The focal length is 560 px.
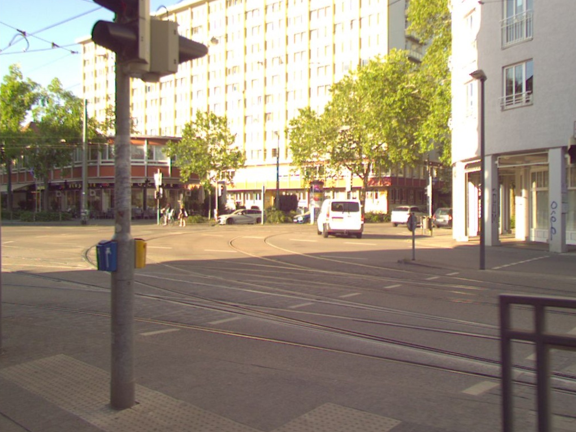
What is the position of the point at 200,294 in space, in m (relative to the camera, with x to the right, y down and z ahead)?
(-1.76, 1.55, 11.57)

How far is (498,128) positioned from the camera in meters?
20.6

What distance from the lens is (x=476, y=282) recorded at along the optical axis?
14636 millimetres

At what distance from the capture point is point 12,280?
14.4 meters

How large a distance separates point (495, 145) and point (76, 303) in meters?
16.1

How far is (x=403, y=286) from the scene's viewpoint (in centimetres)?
1295

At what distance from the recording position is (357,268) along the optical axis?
18424 mm

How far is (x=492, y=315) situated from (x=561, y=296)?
4016 millimetres

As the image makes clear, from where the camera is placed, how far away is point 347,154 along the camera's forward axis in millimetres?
61133

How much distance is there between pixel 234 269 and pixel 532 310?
10.3 meters

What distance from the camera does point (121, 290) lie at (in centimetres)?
1236

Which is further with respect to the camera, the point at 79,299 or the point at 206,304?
the point at 79,299

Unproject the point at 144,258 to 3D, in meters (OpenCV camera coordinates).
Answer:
(-5.78, 1.66, 23.02)

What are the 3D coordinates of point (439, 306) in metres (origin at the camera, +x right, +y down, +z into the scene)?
(2.70, 1.57, 10.03)

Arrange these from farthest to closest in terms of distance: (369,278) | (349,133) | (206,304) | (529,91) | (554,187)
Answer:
(349,133), (554,187), (529,91), (369,278), (206,304)

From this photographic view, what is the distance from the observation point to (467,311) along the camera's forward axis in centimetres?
935

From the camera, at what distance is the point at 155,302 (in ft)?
34.8

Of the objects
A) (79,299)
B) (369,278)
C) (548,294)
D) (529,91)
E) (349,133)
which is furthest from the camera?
(349,133)

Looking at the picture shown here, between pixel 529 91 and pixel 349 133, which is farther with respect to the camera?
pixel 349 133

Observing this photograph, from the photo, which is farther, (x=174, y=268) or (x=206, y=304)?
(x=174, y=268)

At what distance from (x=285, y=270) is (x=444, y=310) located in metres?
8.83

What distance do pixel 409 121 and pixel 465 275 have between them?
95.5 ft

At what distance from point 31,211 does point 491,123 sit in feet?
208
